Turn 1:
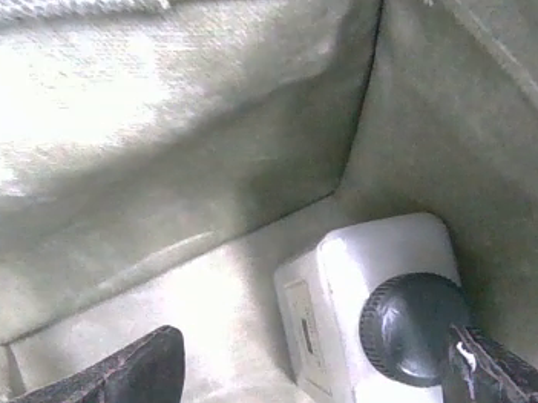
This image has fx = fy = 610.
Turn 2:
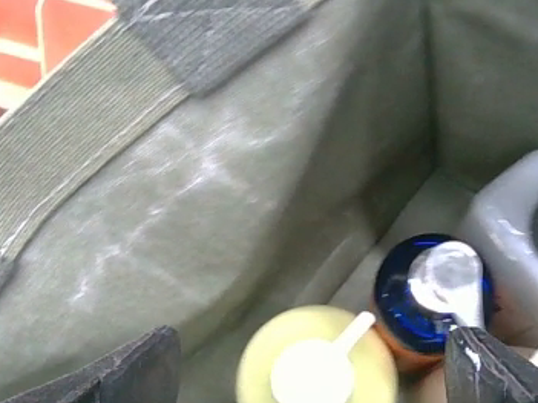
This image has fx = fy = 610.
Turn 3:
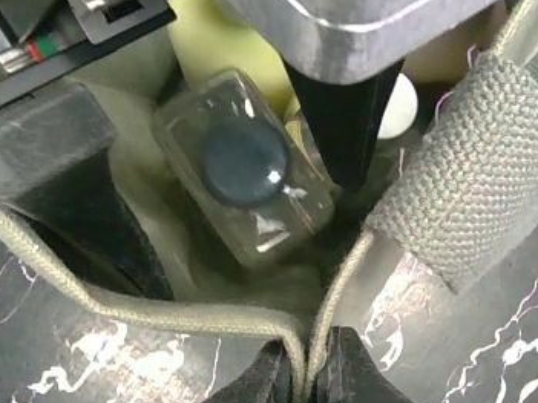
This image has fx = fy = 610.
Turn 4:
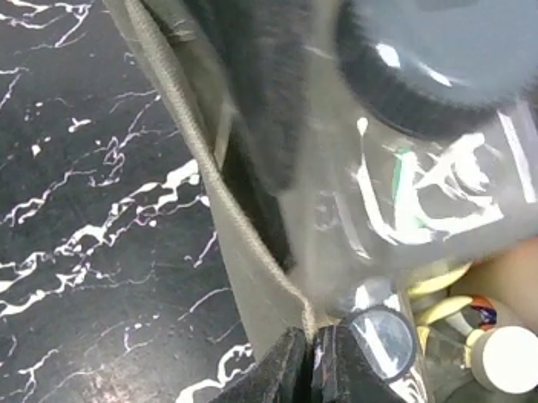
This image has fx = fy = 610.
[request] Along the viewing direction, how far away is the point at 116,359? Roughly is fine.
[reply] 42 centimetres
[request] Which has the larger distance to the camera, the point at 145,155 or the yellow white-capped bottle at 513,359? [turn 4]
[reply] The point at 145,155
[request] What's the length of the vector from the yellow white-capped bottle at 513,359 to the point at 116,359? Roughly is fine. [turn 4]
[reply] 27 centimetres
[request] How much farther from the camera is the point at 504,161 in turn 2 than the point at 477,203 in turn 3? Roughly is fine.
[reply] 18 centimetres
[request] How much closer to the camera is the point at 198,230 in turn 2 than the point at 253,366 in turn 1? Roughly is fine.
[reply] 13 centimetres
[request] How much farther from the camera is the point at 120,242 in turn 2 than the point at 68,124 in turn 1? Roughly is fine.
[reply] 7 centimetres
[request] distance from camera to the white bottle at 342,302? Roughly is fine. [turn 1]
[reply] 19 centimetres
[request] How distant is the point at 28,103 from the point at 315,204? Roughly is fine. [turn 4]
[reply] 40 centimetres
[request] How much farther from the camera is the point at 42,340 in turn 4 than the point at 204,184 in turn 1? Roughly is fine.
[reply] 17 centimetres
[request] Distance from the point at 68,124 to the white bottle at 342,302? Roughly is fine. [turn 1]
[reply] 10 centimetres
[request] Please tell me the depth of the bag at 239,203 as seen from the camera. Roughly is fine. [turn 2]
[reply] 21 centimetres
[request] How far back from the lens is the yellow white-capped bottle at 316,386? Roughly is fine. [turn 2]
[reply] 22 centimetres
